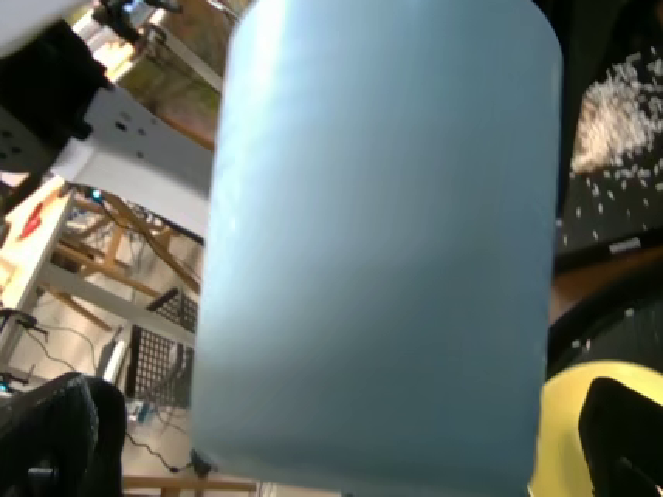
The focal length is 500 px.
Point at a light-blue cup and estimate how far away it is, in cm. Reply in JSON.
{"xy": [374, 325], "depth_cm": 6.9}
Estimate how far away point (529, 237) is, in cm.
7.8
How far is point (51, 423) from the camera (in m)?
0.081
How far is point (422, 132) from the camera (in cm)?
7.5
